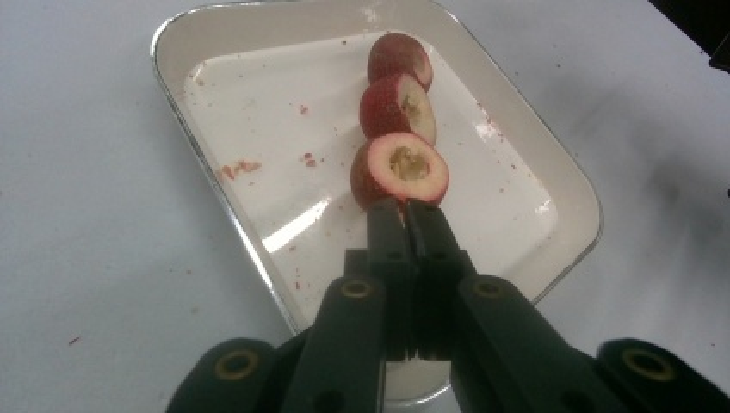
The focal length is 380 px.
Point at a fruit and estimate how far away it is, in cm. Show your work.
Location: (398, 169)
Edges: (349, 173), (447, 166)
Size in pixels = sqrt((447 - 349)^2 + (173 - 166)^2) = 98 px
Actual size: about 2.9 cm
Distance = focal length * actual size / size in pixels = 380 * 2.9 / 98 = 11.2 cm
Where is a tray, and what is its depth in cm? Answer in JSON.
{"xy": [259, 64], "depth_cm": 15.4}
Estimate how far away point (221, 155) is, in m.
0.129
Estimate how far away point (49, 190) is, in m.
0.107
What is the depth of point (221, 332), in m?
0.107
